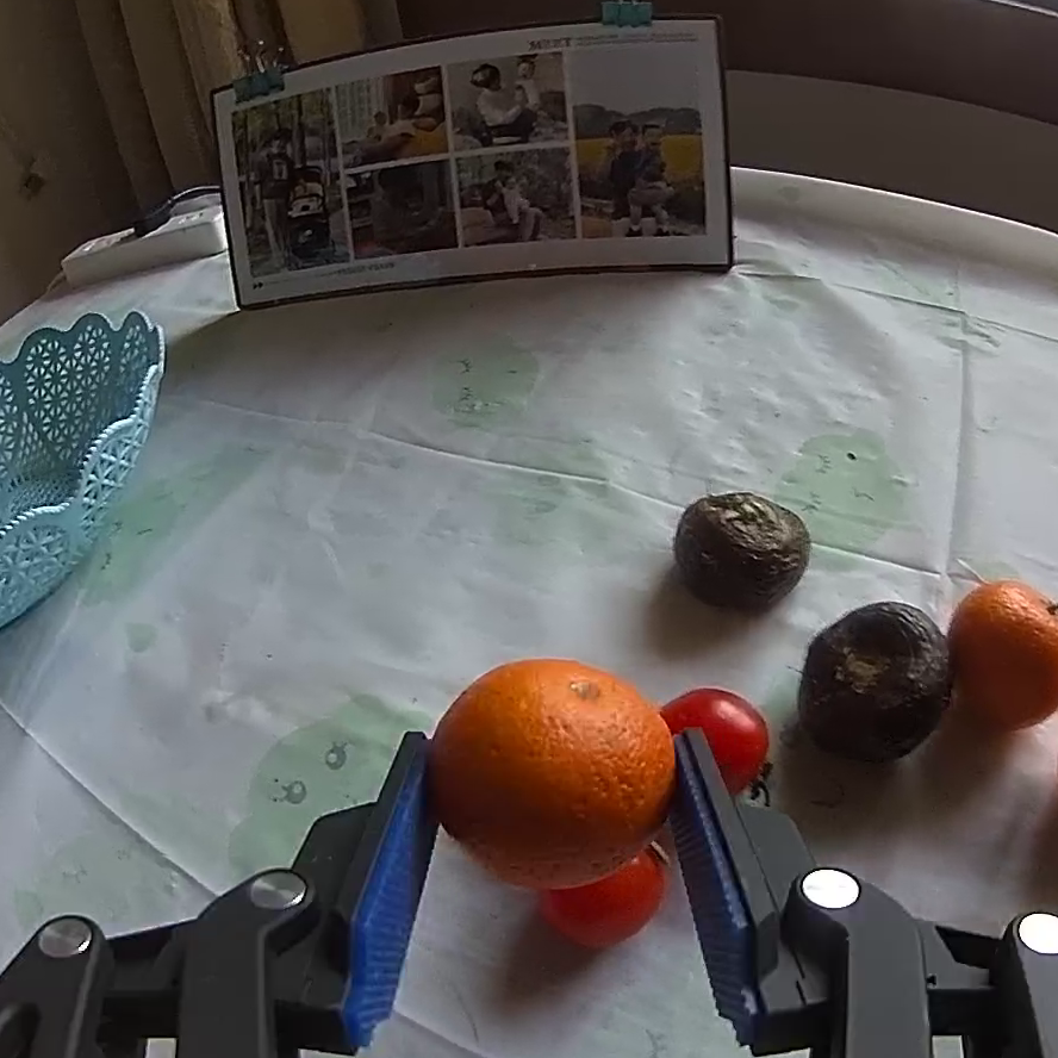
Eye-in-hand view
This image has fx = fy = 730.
The orange at (549,764) is approximately 3.6 centimetres in width.
Of the orange at (549,764) and the light blue lattice basket, the one in front from the camera's view is the orange.
